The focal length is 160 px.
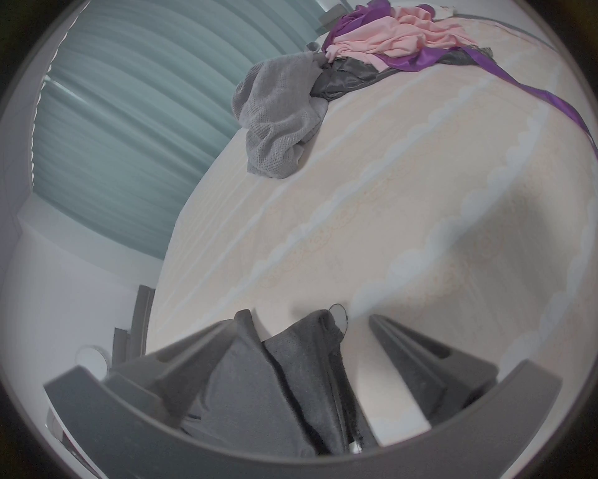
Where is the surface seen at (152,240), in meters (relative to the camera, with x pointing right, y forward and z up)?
(-2.055, 1.795, -0.008)

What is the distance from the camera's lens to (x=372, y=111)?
0.491ft

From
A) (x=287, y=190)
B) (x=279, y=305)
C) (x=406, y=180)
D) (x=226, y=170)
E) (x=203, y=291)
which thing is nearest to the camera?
(x=406, y=180)

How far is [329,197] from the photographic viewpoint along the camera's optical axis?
0.140 meters

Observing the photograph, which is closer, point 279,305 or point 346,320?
point 346,320

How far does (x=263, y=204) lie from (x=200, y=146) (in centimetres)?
148.5

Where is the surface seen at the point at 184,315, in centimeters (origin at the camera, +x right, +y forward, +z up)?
(-24.5, 28.3, -16.2)

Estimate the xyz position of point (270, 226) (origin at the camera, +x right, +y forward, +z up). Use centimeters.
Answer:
(-3.2, 18.1, 1.5)

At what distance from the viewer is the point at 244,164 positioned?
374 mm

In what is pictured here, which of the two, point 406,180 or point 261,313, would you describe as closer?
point 406,180

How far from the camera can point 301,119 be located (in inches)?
7.30

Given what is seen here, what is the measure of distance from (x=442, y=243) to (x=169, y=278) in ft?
2.660

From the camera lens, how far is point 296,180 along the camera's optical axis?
0.605 feet

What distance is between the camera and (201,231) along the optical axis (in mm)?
404

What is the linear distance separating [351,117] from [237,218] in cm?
22.3

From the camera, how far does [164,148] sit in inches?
42.35

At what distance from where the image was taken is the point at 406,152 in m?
0.105

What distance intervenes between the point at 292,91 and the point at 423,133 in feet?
0.601

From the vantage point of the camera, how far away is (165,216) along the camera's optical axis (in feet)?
5.278

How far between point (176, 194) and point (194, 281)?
5.541 ft

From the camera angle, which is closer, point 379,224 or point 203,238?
point 379,224

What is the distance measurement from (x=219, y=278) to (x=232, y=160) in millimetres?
454

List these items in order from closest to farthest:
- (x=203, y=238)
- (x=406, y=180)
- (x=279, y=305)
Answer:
(x=406, y=180), (x=279, y=305), (x=203, y=238)
